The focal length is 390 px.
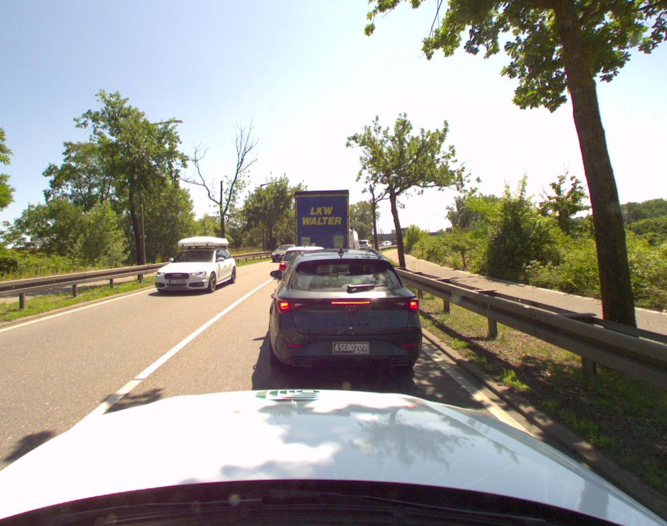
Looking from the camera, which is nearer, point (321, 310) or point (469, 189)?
point (321, 310)

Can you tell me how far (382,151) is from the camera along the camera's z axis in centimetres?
1455

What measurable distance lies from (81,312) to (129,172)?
826 cm

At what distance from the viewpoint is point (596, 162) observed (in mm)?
4676

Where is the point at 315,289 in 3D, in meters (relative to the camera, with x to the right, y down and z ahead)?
(-0.22, 0.27, 4.12)

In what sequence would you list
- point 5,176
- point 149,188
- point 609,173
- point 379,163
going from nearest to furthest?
point 609,173
point 379,163
point 149,188
point 5,176

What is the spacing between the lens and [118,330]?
6.64m

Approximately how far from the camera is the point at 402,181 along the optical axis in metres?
15.6

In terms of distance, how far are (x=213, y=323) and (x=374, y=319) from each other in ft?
14.4

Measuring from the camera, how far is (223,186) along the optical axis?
27.8 metres

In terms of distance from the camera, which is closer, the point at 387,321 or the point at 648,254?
the point at 387,321

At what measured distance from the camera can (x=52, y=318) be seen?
7.59 m

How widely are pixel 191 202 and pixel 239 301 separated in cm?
2378

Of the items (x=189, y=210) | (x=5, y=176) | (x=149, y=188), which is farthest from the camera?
(x=189, y=210)

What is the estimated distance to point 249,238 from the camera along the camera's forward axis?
181ft

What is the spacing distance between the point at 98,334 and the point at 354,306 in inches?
189

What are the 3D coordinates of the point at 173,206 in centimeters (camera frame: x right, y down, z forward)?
(-1235, -427, 2860)

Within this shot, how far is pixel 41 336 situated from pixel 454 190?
12.7 meters

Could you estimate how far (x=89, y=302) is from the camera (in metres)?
9.62

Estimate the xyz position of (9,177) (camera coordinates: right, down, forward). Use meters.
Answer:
(-19.07, -4.89, 20.53)

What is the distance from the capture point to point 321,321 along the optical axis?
399 cm

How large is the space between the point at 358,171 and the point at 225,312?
27.2 feet

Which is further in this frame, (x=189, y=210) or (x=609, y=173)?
(x=189, y=210)
